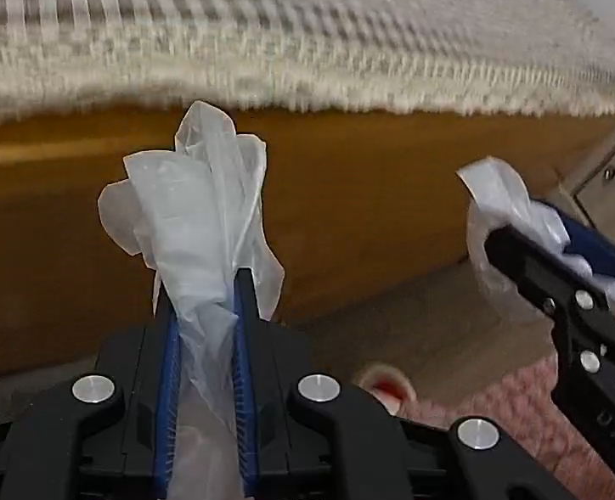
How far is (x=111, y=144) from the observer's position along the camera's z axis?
0.182 meters

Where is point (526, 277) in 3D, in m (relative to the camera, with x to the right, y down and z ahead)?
(0.078, 0.012, 0.175)

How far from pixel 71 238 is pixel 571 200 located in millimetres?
1275

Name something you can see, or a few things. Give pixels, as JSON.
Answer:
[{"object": "clear plastic glove", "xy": [200, 216]}]

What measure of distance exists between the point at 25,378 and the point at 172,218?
28.0cm

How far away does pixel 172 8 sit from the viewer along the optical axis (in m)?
0.189

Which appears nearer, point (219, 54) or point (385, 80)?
point (219, 54)

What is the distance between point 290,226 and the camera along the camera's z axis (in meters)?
0.317

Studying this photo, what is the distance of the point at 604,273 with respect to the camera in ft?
0.612

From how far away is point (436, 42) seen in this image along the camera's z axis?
0.989 feet

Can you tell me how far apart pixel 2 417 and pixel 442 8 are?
1.415 ft

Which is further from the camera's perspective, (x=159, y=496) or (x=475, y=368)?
(x=475, y=368)

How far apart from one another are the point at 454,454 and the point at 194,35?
0.177m

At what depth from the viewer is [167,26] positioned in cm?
18.4

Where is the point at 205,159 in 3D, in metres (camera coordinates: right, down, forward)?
(-0.025, -0.022, 0.126)

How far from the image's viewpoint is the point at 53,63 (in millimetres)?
156

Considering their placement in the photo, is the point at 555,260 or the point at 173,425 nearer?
the point at 173,425

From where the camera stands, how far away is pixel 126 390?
0.082 meters
